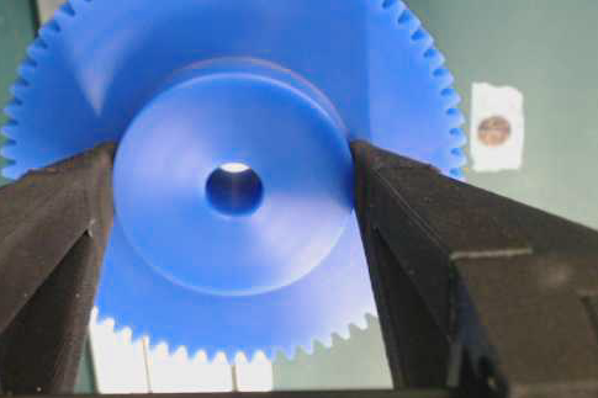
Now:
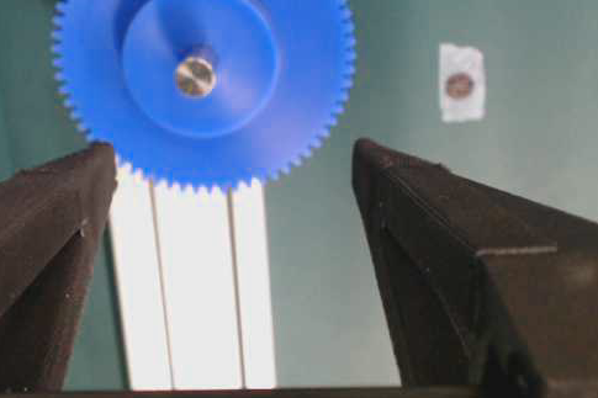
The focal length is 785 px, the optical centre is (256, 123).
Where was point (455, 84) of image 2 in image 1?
[490, 129]
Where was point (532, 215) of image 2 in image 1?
on the gripper
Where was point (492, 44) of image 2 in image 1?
[534, 84]
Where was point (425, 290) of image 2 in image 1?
on the gripper
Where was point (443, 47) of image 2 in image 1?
[476, 86]
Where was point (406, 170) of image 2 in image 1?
on the gripper
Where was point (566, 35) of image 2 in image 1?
out of view
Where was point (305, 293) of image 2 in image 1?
[310, 359]
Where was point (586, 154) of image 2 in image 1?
out of view
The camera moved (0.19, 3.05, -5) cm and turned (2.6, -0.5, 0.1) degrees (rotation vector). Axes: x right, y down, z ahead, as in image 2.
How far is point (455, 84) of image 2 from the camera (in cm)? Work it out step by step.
In image 1: (490, 129)
Lens distortion: small
Corrected for the turn = (490, 129) rotated by (-2.6, 0.5, -0.1) degrees = (498, 164)
Disparity in y = 164 - 84 = 80 px
Pixels from centre = 164 - 123 = 41 px
Depth = (focal length * move down - pixels from centre * move ahead) / disparity = (785 * 3.05 - 41 * (-5)) / 80 = (2394.25 - (-205)) / 80 = 2599.25 / 80 = 32.5 cm
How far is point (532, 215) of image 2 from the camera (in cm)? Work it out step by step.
In image 1: it moves with the camera, so can't triangulate
Estimated depth ≈ 11.4 cm
